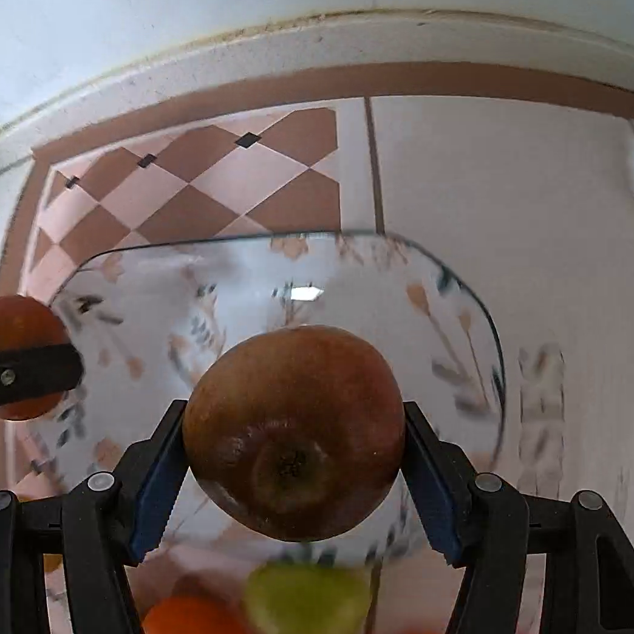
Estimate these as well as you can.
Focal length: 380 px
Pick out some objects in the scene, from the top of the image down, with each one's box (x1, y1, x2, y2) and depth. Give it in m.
white floral plate: [29, 233, 505, 564]; 0.211 m
red round fruit: [182, 326, 404, 541]; 0.079 m

